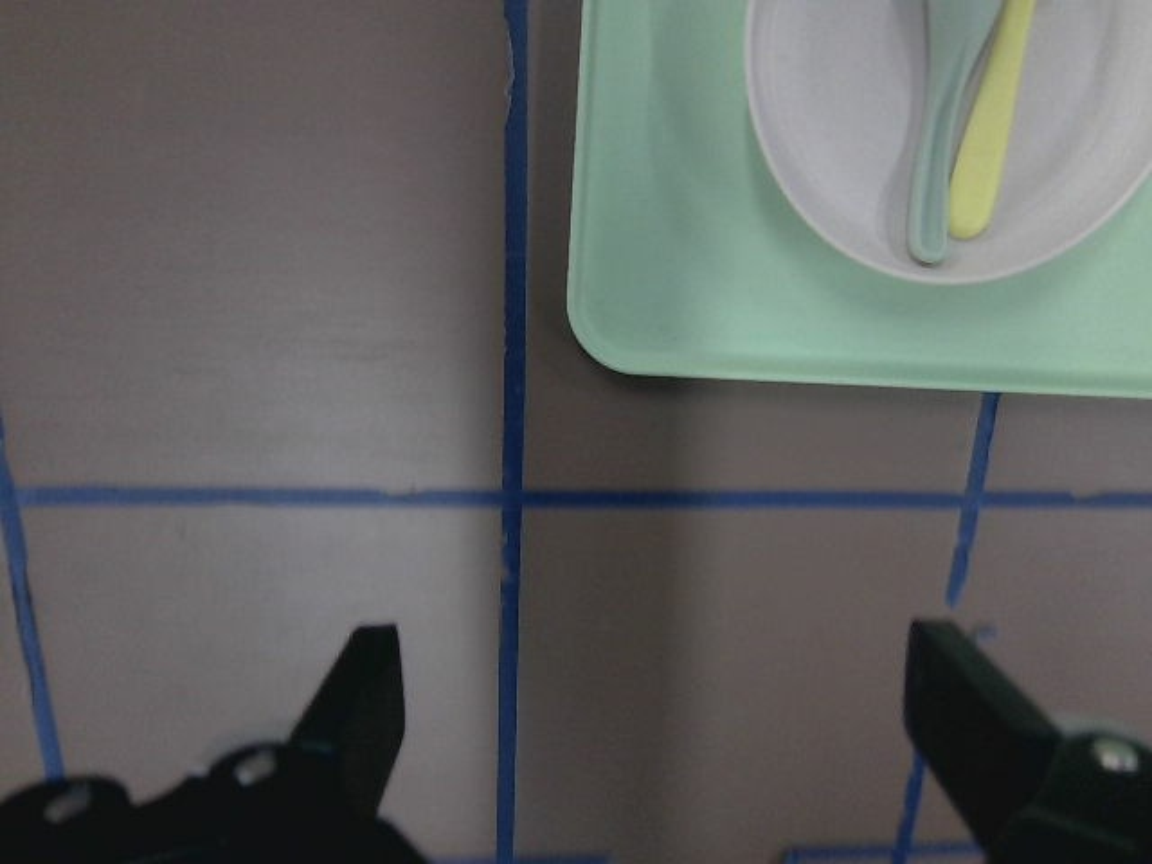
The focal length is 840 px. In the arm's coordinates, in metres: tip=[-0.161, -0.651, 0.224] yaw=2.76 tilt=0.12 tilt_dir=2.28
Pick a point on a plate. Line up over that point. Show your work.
Plate: pixel (834, 67)
Where the gripper would land: (571, 376)
Error right in the image ≈ 0.114 m
Error up in the image ≈ 0.133 m
Image right, in the arm's axes = (cos(yaw), sin(yaw)) = (cos(2.76), sin(2.76)) = (-0.928, 0.372)
Image up, in the arm's axes = (-sin(yaw), cos(yaw)) = (-0.372, -0.928)
Move = error right × image right + error up × image up = 0.114 × (-0.928, 0.372) + 0.133 × (-0.372, -0.928) = (-0.155, -0.081) m
New position = tip + move = (-0.161, -0.651) + (-0.155, -0.081) = (-0.316, -0.732) m
Length of the move = √((-0.155)² + (-0.081)²) = 0.175 m
Lined up to begin with (within 0.02 m)? 0.175 ≥ 0.02, so no
